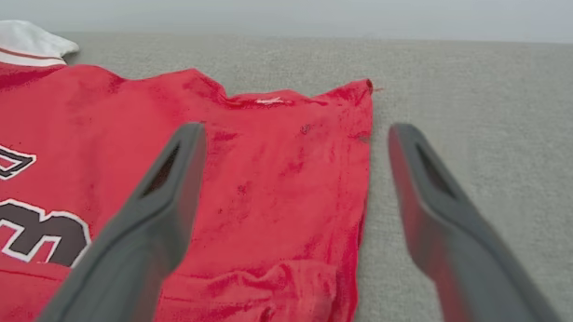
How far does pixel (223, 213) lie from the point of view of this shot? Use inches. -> 10.0 inches
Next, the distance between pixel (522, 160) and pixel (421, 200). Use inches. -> 8.9 inches
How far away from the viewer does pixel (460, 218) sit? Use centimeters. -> 8.1 centimeters
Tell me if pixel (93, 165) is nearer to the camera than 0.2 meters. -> No
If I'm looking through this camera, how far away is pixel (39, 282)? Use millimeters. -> 228 millimeters
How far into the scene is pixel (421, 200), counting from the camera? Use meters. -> 0.084 meters
